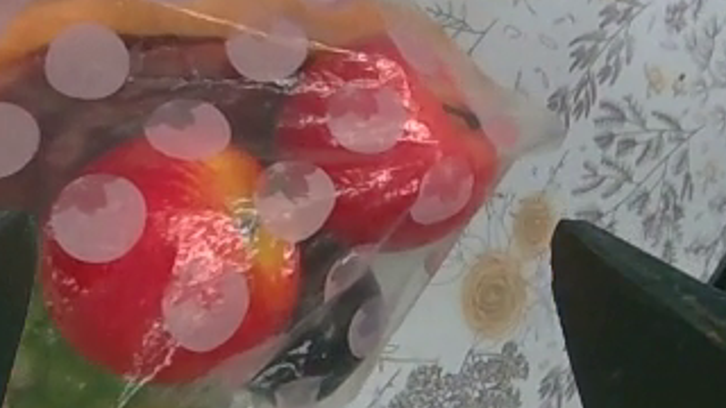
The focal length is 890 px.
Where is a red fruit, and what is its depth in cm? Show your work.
Position in the image: (166, 277)
Edges: (110, 151), (216, 364)
Apparent size = sqrt((216 - 110)**2 + (364 - 151)**2) = 238 px
Real size ~ 6.9 cm
Depth = focal length * real size / apparent size = 890 * 6.9 / 238 = 25.8 cm
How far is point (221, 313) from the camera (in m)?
0.252
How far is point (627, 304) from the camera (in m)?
0.114
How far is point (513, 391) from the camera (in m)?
0.435
